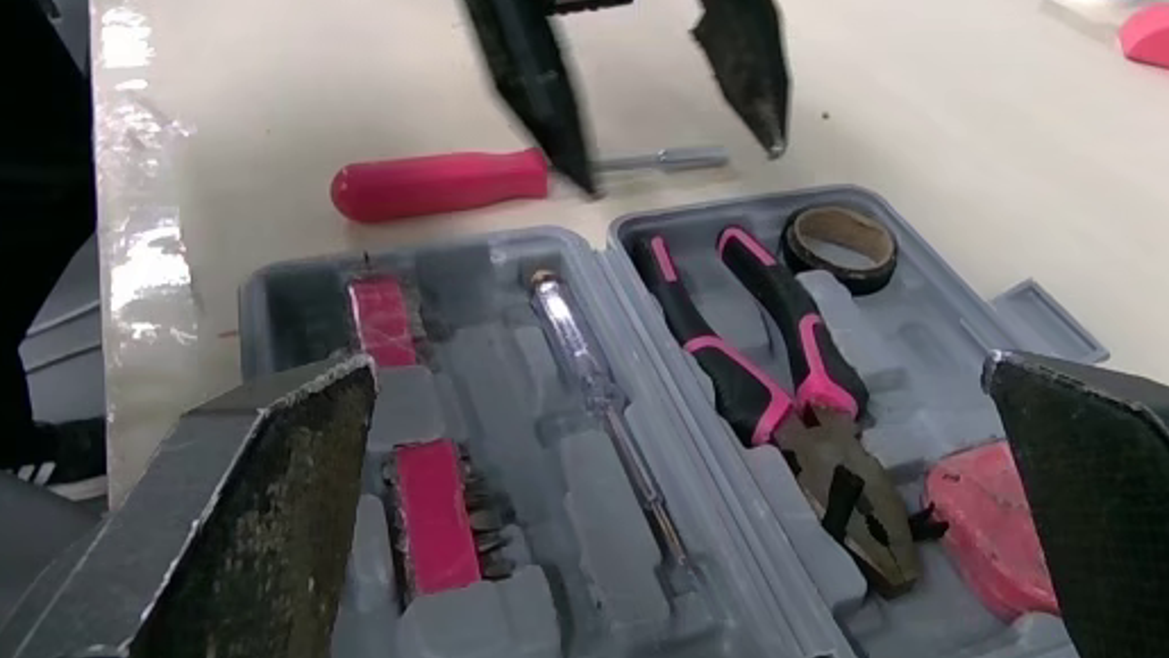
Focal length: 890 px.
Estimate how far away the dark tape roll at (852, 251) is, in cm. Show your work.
Real span ≈ 4.2 cm
Opposite edges: (787, 225), (894, 268)
Apparent span = √((894 − 787)² + (268 − 225)²) = 115 px
Distance from the camera = focal length × real span / apparent span = 890 × 4.2 / 115 = 32.5 cm
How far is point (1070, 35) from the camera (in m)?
0.563
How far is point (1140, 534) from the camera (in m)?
0.074
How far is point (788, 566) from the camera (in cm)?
22.8
